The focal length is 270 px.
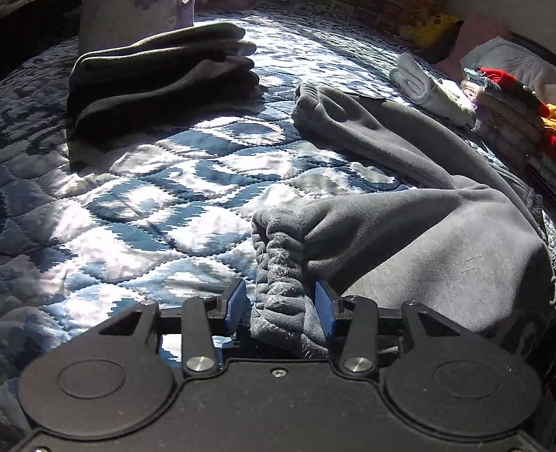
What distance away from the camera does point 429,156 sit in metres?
0.324

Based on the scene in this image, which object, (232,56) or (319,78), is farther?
(319,78)

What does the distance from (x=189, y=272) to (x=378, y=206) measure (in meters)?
0.129

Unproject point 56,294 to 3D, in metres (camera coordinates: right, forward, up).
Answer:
(-0.141, 0.122, -0.044)

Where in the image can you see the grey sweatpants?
(439, 243)

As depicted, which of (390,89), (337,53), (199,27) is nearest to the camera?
(199,27)

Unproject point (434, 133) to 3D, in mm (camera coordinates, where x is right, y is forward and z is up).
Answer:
(219, 312, 128)

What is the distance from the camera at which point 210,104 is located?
0.911 ft

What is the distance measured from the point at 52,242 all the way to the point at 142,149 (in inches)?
4.55

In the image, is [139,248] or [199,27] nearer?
[139,248]

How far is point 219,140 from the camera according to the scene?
0.785 ft

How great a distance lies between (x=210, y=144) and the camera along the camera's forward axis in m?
0.233

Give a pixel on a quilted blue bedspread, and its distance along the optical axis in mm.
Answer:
[142, 193], 185 mm

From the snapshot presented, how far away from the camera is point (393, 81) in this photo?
533mm

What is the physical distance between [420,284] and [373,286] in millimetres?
33

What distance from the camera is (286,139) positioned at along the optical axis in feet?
0.878

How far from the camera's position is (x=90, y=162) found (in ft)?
0.630

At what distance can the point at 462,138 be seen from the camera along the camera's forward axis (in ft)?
1.498

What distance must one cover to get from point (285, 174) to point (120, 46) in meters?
0.468
